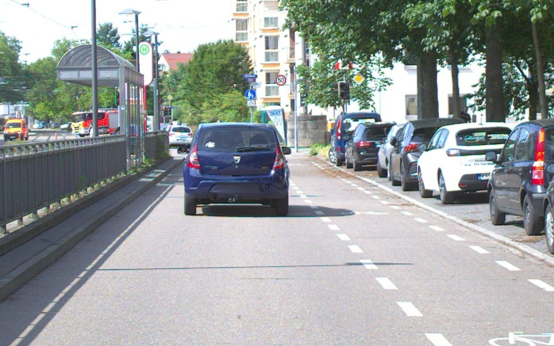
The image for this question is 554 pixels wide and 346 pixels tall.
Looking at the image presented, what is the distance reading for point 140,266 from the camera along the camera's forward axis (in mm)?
16809

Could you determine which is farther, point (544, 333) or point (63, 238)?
point (63, 238)

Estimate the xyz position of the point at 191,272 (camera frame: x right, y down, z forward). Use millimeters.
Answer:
(-863, 989, 16309)

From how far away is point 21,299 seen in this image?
13.5 metres

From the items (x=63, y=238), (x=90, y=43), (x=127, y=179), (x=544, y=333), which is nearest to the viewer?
(x=544, y=333)

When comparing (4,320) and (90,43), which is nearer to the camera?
(4,320)

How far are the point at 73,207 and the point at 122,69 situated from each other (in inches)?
629

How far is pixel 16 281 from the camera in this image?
13.8m

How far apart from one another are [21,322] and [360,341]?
8.42 feet

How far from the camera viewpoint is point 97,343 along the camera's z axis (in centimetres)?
1115

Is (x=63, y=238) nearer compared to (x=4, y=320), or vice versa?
(x=4, y=320)

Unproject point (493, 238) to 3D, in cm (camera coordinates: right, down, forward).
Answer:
(282, 85, 2111)

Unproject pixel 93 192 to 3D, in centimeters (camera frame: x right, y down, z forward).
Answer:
(-295, 32, 2609)

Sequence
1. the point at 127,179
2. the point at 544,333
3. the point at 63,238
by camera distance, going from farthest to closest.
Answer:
the point at 127,179 → the point at 63,238 → the point at 544,333

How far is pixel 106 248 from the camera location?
61.8 feet

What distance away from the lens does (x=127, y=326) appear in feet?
39.4

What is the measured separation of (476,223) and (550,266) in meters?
6.96

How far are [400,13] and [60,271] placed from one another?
29.3 m

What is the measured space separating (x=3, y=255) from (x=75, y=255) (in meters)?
2.16

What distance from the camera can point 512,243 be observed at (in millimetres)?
20191

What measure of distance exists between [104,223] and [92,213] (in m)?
1.91

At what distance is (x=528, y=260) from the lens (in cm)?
1797

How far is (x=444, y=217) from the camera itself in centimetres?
2576
